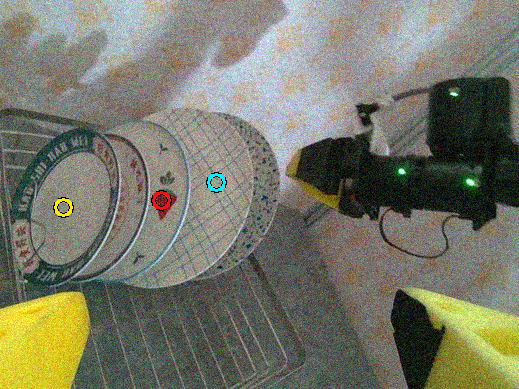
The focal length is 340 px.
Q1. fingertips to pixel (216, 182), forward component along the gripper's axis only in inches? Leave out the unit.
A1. 13.0

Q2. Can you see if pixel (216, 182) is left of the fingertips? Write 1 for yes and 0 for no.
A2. 1

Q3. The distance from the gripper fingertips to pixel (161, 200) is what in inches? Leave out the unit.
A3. 13.0

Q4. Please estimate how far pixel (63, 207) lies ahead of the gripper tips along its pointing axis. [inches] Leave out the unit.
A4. 10.5

